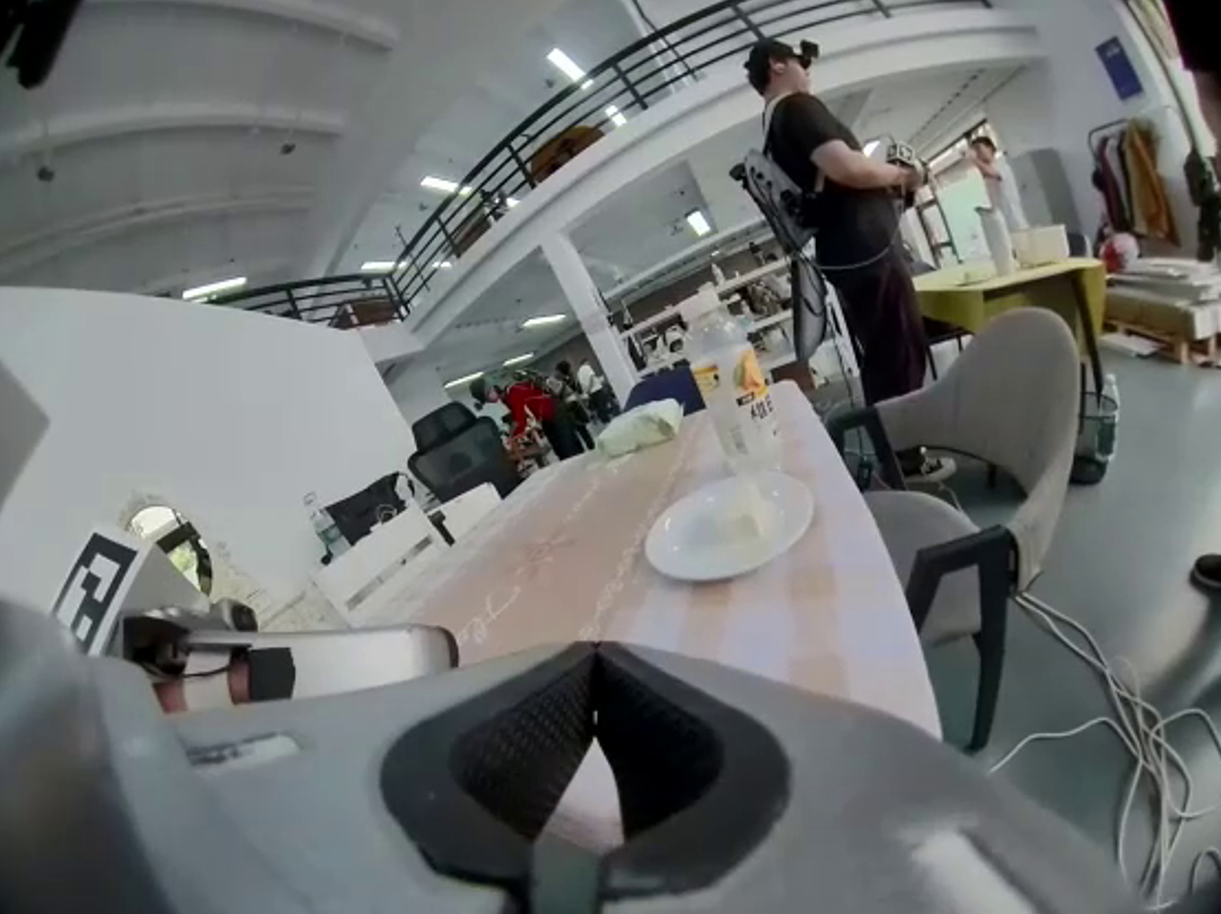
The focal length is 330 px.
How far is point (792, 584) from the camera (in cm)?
19.1
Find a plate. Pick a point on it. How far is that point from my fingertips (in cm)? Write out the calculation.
Where the fingertips would meet: at (577, 628), depth ≈ 10.7 cm
Plate: at (706, 538), depth ≈ 27.9 cm
Forward = object depth - fingertip depth = 27.9 - 10.7 = 17.2 cm
Right of the fingertips ≈ 10.1 cm
Down from the fingertips ≈ 0.5 cm
Total distance = √(forward² + right² + down²) = √(17.2² + 10.1² + 0.5²) = 20.0 cm
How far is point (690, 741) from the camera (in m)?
0.062
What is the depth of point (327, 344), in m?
1.701
